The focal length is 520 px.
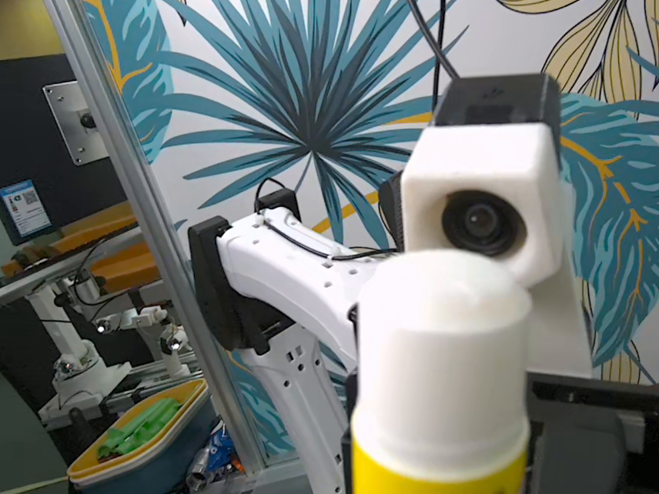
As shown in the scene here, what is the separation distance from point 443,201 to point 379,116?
2.076 feet

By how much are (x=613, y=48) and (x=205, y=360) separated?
732mm

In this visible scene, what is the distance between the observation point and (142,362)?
4.967 ft

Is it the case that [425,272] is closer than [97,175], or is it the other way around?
[425,272]

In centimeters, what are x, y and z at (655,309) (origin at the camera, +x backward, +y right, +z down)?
(-73.6, 51.5, 9.2)

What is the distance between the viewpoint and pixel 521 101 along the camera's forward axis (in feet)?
0.363

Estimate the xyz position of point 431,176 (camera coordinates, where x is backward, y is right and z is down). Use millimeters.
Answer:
(-109, 22, -14)

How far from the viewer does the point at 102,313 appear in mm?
984

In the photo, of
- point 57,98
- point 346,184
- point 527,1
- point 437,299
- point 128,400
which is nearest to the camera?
point 437,299

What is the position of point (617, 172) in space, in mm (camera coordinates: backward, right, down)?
(-685, 416, -101)

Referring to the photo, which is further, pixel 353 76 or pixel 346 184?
pixel 346 184

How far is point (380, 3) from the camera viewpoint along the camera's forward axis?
0.676 meters

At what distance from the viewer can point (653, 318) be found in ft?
2.433

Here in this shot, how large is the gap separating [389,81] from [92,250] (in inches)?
22.27

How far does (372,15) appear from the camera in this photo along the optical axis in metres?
0.683

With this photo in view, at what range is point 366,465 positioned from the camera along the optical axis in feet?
0.235

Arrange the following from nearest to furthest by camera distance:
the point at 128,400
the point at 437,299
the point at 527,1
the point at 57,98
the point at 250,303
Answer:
the point at 437,299 < the point at 250,303 < the point at 527,1 < the point at 57,98 < the point at 128,400

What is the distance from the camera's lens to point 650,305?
2.414 ft

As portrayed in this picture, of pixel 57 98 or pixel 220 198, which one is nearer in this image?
pixel 220 198

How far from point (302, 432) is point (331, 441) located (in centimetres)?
2.9

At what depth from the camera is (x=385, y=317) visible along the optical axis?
68 millimetres

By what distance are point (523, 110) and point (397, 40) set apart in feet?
2.044

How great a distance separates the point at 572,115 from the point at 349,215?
0.344 m
